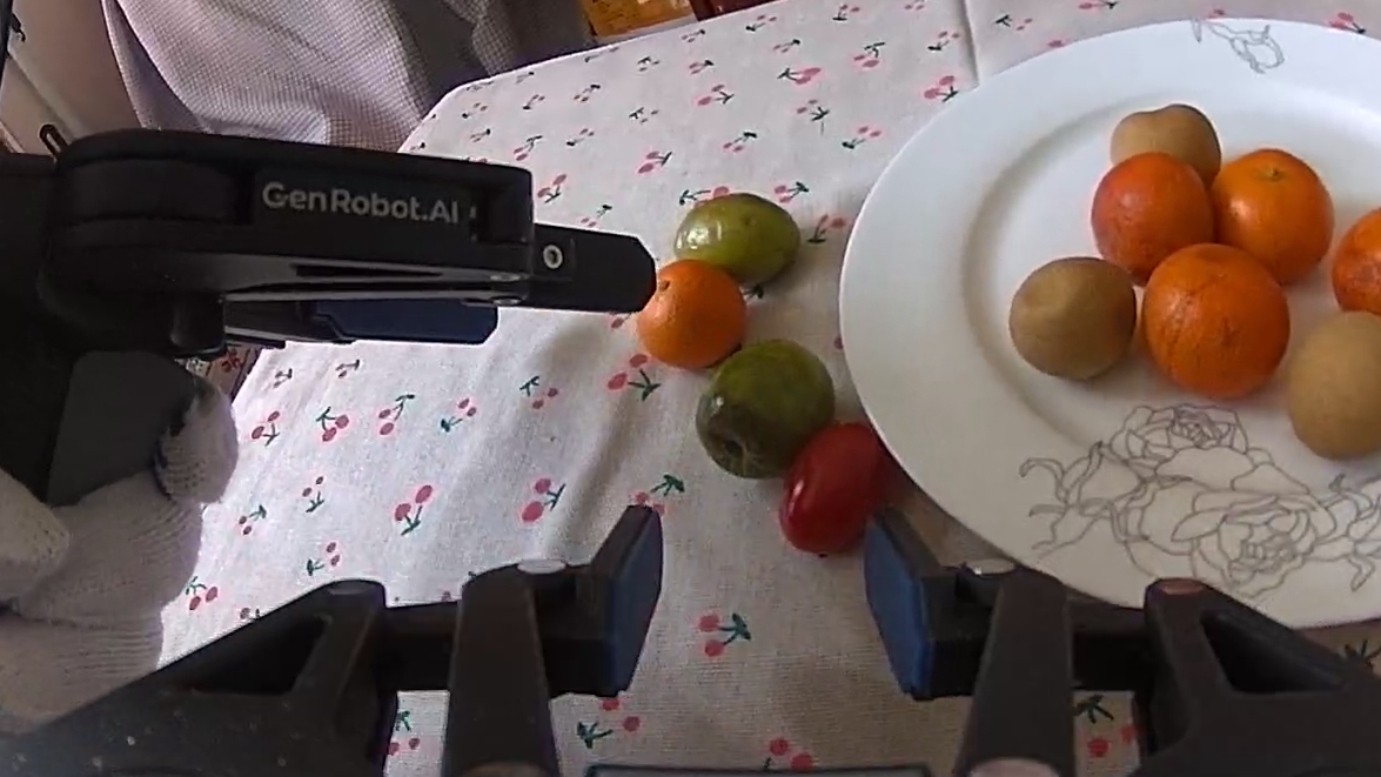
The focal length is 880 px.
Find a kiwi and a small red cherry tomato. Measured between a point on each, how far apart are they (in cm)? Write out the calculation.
Kiwi: pixel (1077, 309), depth ≈ 17.1 cm
Small red cherry tomato: pixel (842, 474), depth ≈ 18.1 cm
Offset across the image ≈ 5.9 cm
Depth offset = 18.1 - 17.1 = 1.0 cm
Straight-line distance = sqrt(offset across the image^2 + depth offset^2) = sqrt(5.9^2 + 1.0^2) = 6.0 cm
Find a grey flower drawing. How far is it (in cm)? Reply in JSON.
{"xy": [1181, 495], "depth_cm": 15.1}
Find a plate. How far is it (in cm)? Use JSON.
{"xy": [1110, 484], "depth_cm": 15.9}
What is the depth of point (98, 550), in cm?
12.4
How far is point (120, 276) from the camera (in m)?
0.117
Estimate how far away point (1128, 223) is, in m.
0.183
